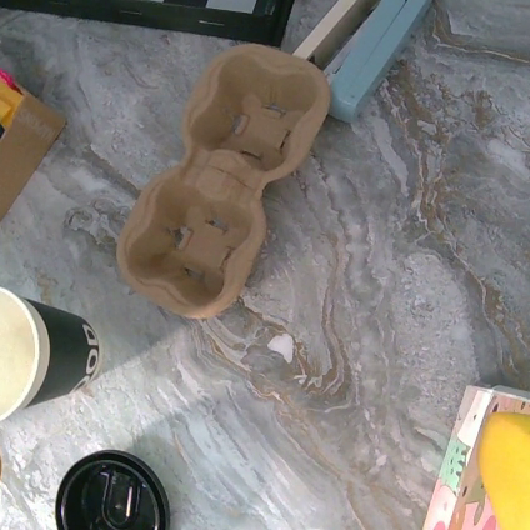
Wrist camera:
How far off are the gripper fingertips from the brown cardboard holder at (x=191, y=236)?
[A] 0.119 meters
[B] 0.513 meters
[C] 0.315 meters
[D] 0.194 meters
[C]
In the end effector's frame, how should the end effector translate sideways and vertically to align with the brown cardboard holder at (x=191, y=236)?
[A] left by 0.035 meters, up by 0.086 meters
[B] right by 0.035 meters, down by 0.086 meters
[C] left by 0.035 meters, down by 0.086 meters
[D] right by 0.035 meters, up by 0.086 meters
[C]
